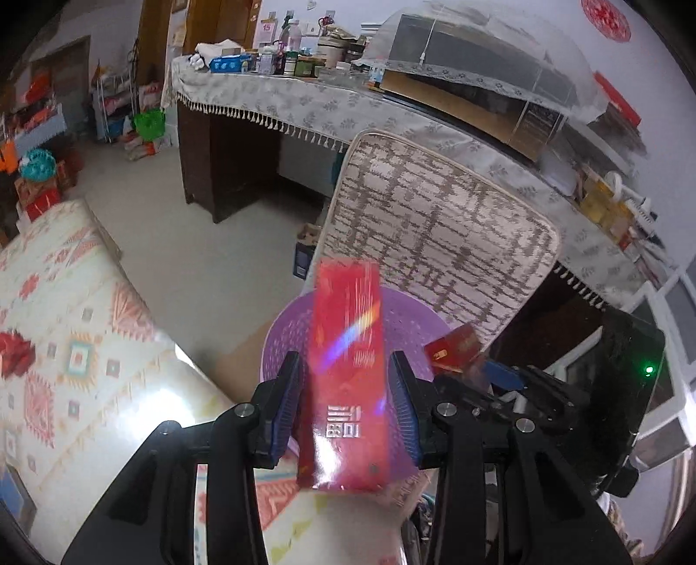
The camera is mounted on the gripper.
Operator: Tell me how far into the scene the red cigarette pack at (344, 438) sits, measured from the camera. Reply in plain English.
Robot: Around 10.6 centimeters.
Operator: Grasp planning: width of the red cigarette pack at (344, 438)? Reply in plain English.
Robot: About 3.6 centimeters across.
